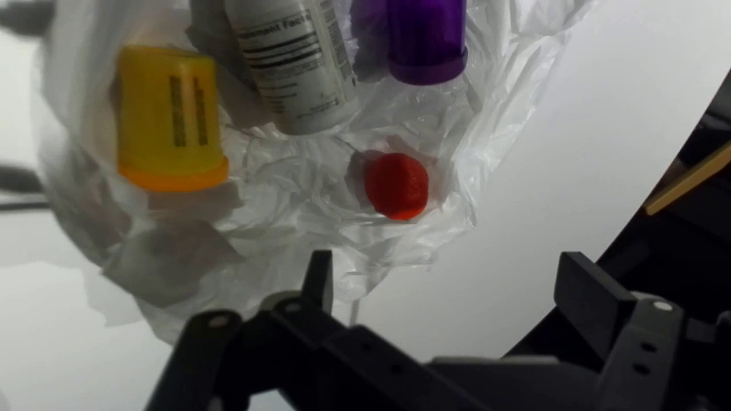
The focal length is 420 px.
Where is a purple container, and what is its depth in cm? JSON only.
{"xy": [426, 40], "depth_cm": 22.5}
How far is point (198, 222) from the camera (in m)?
0.231
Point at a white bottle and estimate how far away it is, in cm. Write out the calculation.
Location: (297, 69)
Opposite edges: (250, 72), (343, 43)
Span in the image = √((343 - 250)² + (72 - 43)²) = 97 px
Real span ≈ 4.4 cm
Distance from the camera = focal length × real span / span in the image = 420 × 4.4 / 97 = 19.1 cm
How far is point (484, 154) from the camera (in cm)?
31.0
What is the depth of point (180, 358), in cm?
9.4
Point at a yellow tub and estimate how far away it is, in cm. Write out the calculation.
Location: (169, 111)
Opposite edges: (170, 47), (173, 191)
Span in the image = √((173 - 170)² + (191 - 47)²) = 144 px
Real span ≈ 6.2 cm
Distance from the camera = focal length × real span / span in the image = 420 × 6.2 / 144 = 18.1 cm
